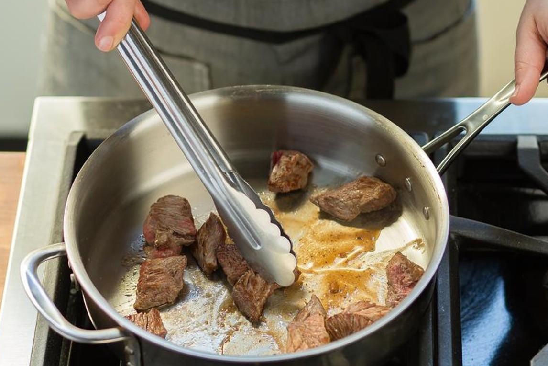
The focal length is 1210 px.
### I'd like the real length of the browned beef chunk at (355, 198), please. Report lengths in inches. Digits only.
2.6

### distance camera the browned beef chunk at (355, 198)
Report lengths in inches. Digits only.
37.1

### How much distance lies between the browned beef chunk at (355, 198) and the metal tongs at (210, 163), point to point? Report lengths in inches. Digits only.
4.9

